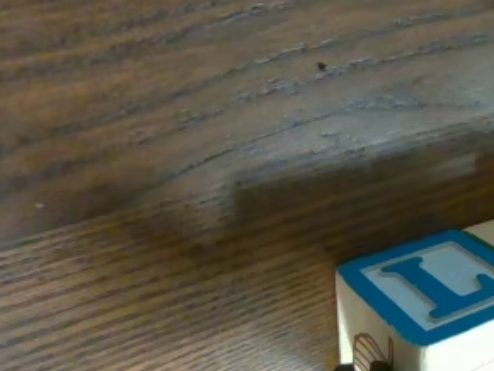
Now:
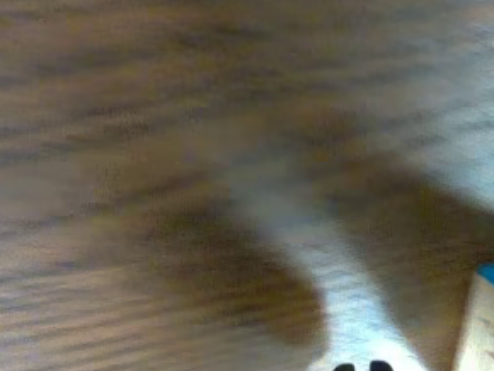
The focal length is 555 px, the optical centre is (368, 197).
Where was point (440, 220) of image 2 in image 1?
[240, 199]
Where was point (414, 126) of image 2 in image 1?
[181, 102]
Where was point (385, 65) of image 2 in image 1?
[126, 39]
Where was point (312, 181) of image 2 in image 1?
[67, 173]
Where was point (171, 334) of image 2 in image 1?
out of view
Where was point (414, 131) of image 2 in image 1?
[182, 107]
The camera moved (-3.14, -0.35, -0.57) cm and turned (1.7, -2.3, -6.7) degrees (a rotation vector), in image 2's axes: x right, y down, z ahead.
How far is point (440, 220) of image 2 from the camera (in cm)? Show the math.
Same point in image 1: (240, 199)
Lens distortion: small
Without the rotation = (240, 199) rotated by (-1.7, 2.3, 6.7) degrees = (263, 202)
Shift in x = 263 - 440 = -177 px
Pixels from centre = 263 - 368 = -105 px
Depth = (focal length * move right - pixels from centre * move ahead) / shift = (555 * (-3.14) - (-105) * (-0.57)) / (-177) = (-1742.7 - 59.85) / (-177) = -1802.55 / (-177) = 10.2 cm
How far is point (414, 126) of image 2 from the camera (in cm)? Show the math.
Same point in image 1: (181, 102)
Lens distortion: small
Without the rotation = (181, 102) rotated by (-1.7, 2.3, 6.7) degrees = (217, 100)
Shift in x = 217 - 414 = -197 px
Pixels from centre = 217 - 368 = -151 px
Depth = (focal length * move right - pixels from centre * move ahead) / shift = (555 * (-3.14) - (-151) * (-0.57)) / (-197) = (-1742.7 - 86.07) / (-197) = -1828.77 / (-197) = 9.3 cm
